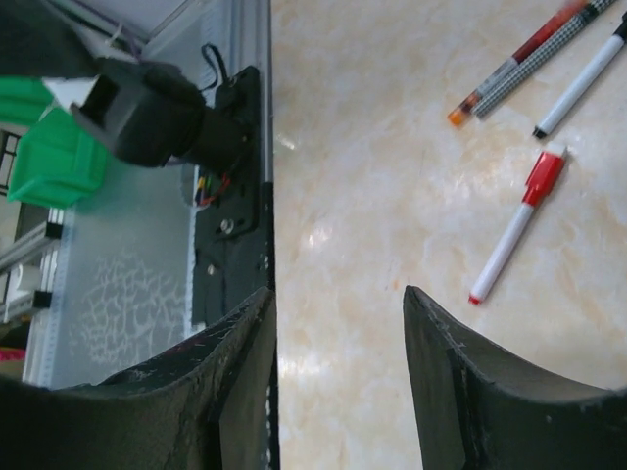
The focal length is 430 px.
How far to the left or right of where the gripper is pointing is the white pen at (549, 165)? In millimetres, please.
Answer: right 124mm
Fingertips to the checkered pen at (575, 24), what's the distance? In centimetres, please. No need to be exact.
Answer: 25cm
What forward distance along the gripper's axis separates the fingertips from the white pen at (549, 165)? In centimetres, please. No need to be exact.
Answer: 12cm
